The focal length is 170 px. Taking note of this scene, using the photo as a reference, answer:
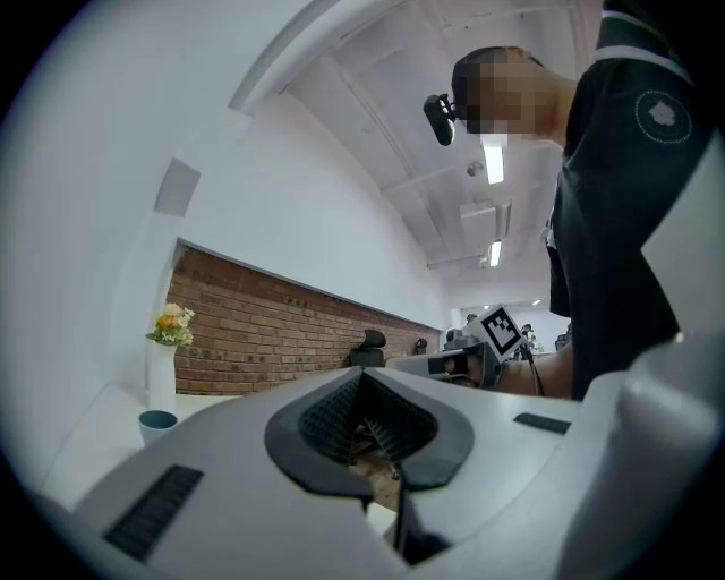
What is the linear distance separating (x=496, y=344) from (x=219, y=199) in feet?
3.709

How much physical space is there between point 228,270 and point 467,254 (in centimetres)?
400.5

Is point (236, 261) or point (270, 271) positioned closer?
point (236, 261)

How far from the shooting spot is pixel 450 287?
14.803 ft

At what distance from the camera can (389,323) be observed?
2155 millimetres

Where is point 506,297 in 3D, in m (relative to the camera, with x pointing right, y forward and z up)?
(3.651, 3.554, -0.238)

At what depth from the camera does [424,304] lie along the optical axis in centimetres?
303.2

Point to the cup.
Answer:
(156, 424)

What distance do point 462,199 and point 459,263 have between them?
1.475 m

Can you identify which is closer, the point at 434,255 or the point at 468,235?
the point at 468,235

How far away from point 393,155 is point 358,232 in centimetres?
104.3

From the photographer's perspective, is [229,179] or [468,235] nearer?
[229,179]

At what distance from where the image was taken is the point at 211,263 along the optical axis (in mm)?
730

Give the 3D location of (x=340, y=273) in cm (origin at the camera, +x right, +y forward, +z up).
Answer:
(-17.2, 135.6, 11.5)

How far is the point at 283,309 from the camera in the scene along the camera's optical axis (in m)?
1.059

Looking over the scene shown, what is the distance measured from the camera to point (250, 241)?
31.74 inches

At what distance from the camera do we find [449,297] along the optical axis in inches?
176.20

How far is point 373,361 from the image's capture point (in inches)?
61.20
